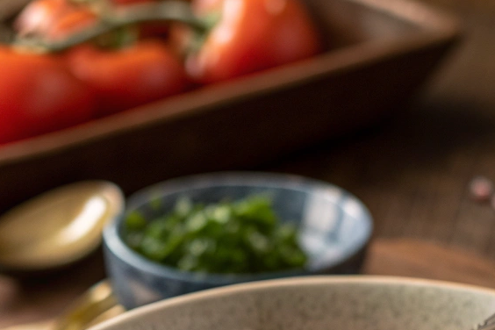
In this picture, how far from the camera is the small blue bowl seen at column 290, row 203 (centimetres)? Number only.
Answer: 65.6
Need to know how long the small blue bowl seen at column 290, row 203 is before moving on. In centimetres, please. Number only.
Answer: 9.6
